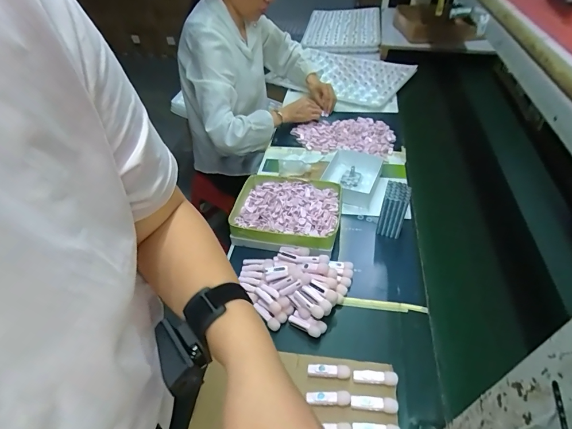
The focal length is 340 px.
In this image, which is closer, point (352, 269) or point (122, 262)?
point (122, 262)

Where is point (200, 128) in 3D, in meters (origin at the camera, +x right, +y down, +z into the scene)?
(-0.280, -0.281, 1.115)

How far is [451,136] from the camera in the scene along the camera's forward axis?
89.6 cm

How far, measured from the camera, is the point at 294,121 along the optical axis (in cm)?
109.6

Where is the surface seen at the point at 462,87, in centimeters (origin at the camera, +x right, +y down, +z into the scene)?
(61.2, -44.2, 118.2)

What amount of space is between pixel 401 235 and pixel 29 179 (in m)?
0.682

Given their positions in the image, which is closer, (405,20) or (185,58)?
(185,58)

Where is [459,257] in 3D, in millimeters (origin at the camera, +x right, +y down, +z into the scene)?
(395, 97, 775)

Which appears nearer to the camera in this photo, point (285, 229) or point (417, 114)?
point (285, 229)

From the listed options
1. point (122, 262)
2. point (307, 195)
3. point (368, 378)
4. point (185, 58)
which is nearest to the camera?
point (122, 262)

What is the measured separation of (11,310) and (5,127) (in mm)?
97

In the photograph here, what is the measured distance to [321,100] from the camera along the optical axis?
1.155 metres

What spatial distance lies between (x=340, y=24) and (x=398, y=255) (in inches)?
55.22

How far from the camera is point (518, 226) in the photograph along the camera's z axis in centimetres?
72.5

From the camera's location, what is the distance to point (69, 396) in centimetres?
21.5

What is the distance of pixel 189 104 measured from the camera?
3.578ft

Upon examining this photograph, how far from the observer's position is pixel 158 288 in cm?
35.5

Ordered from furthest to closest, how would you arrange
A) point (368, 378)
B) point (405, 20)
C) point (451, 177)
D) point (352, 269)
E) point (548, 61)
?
1. point (405, 20)
2. point (451, 177)
3. point (352, 269)
4. point (368, 378)
5. point (548, 61)

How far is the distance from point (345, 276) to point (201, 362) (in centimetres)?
41.1

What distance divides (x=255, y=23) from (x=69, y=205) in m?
1.033

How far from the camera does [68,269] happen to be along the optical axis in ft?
0.685

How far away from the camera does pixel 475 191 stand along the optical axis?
0.819 m

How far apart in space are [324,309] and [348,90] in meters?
0.909
